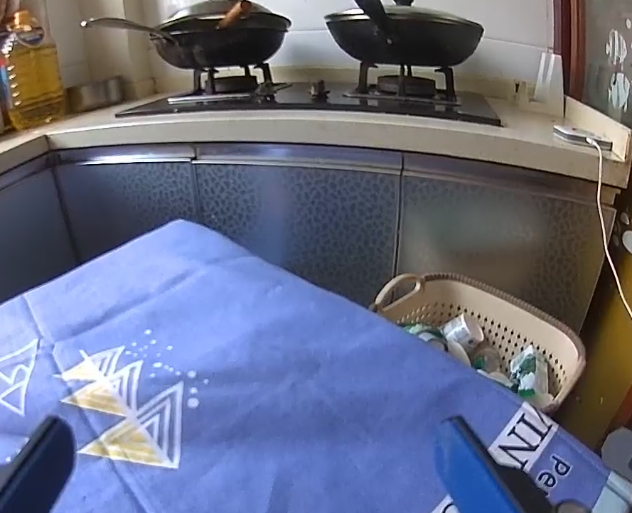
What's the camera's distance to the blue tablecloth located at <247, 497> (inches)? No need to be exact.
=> 10 inches.
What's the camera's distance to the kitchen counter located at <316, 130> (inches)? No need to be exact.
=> 26 inches.
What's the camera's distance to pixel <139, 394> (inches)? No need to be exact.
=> 12 inches.
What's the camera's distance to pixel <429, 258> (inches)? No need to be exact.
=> 29 inches.
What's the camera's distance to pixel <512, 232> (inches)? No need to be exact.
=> 26 inches.
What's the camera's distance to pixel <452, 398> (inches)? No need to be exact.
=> 12 inches.
